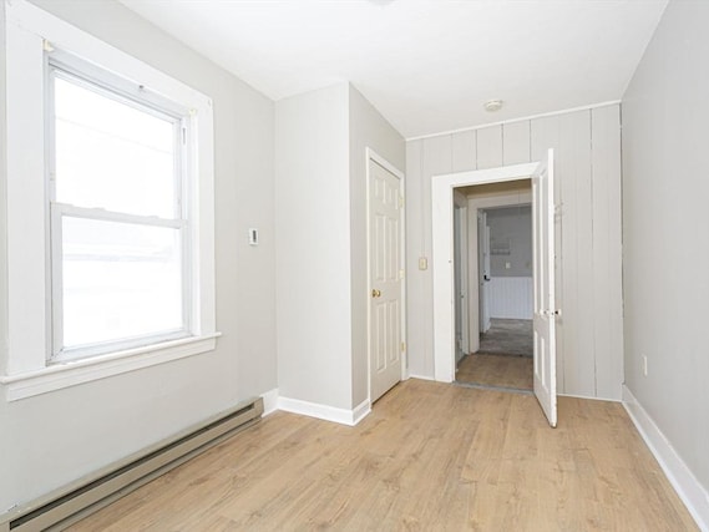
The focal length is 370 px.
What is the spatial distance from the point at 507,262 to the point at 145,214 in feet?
26.2

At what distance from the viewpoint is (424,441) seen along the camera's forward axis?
2.51m

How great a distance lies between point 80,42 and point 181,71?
0.60 m

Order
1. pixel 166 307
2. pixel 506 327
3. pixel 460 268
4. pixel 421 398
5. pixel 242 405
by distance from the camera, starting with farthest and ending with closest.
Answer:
pixel 506 327 → pixel 460 268 → pixel 421 398 → pixel 242 405 → pixel 166 307

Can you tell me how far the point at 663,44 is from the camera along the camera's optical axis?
217 centimetres

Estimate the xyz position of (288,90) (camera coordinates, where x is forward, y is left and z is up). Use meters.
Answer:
(2.91, 0.53, 1.40)

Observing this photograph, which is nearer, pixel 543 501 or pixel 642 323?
pixel 543 501

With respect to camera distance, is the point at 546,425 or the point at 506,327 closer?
the point at 546,425

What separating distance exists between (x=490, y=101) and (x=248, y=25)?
207cm

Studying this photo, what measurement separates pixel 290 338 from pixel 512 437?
5.82ft

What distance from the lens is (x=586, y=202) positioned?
11.0 feet

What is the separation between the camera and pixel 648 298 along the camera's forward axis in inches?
98.2

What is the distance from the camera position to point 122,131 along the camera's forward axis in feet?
6.56

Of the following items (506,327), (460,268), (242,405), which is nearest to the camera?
(242,405)

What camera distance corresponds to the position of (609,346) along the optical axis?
3272 mm

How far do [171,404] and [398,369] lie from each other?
2.21 m

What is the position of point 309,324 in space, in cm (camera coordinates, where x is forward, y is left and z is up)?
(294, 37, -47)

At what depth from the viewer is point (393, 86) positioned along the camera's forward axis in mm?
2897

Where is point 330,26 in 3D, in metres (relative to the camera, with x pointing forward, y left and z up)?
(2.17, 0.14, 1.42)

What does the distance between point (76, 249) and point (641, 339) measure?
3587 millimetres

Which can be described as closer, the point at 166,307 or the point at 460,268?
the point at 166,307

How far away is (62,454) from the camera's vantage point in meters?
1.65

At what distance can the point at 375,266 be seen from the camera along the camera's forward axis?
3236mm
